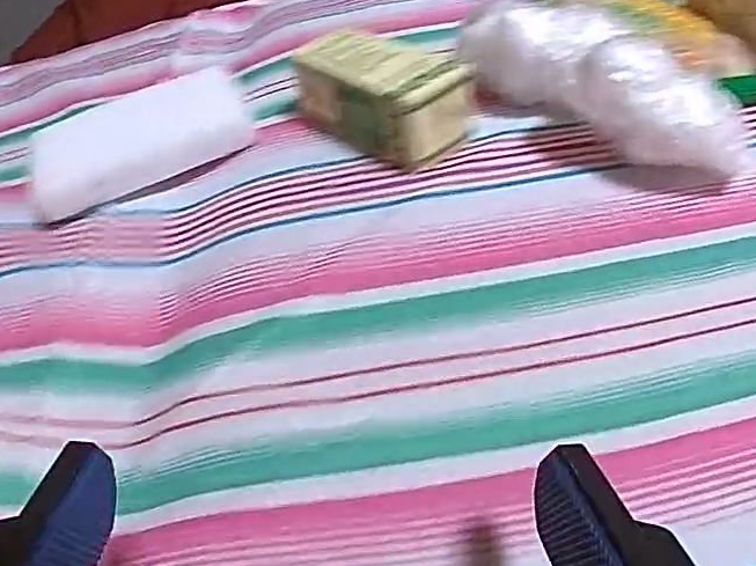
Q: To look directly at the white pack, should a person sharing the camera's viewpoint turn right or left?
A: left
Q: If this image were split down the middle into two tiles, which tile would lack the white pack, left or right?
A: right
